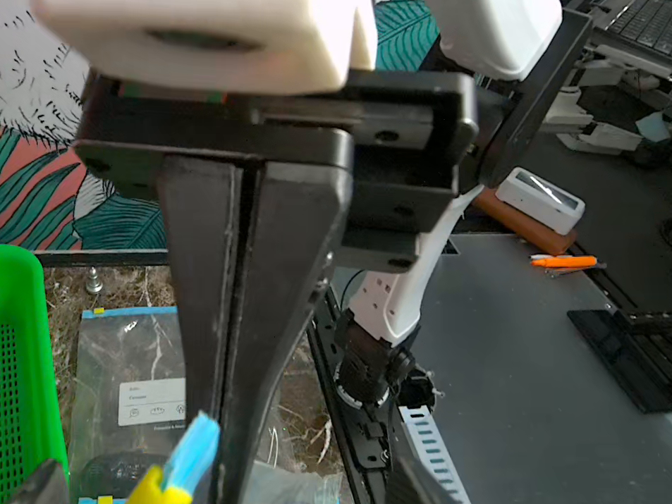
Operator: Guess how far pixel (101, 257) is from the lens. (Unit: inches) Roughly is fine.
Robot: 30 inches
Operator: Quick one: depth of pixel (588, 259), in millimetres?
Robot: 979 millimetres
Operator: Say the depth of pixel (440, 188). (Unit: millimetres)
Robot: 122 millimetres
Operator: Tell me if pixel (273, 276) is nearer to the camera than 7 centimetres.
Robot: no
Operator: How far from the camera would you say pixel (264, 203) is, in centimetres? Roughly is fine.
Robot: 10 centimetres
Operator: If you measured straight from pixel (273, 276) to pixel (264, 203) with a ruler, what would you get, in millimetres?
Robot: 15 millimetres
